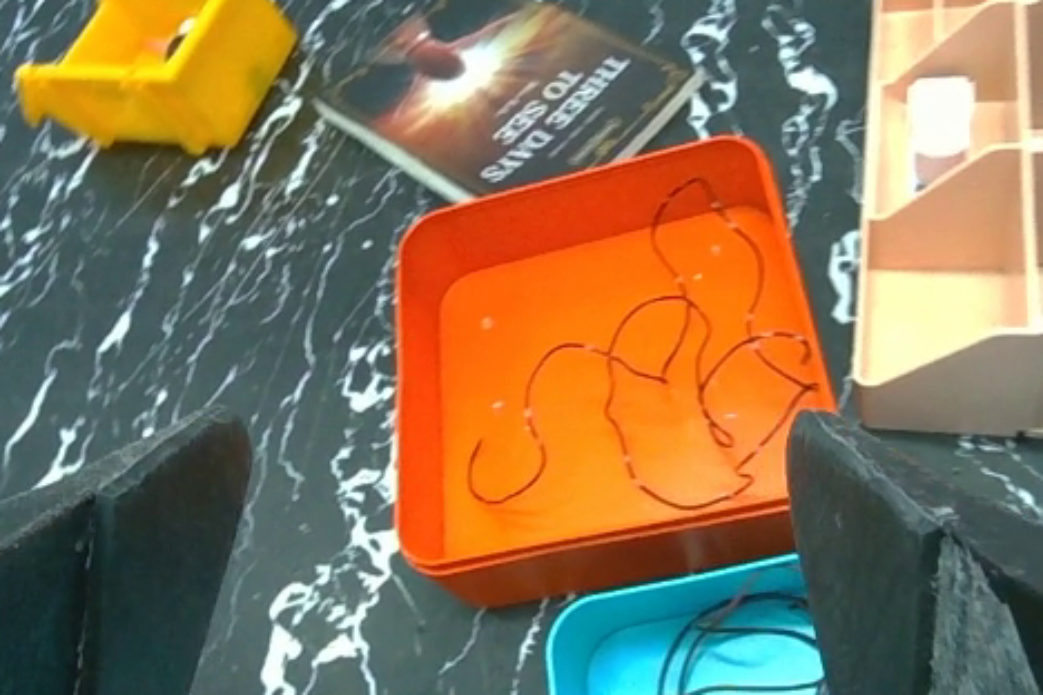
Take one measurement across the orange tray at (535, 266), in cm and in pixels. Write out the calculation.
Actual span ≈ 19.6 cm
Edge pixels: (400, 424), (815, 330)
Apparent span = √((815 - 400)² + (424 - 330)²) = 426 px
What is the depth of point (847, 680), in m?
0.118
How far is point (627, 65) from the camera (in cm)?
56.8
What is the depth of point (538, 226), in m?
0.496
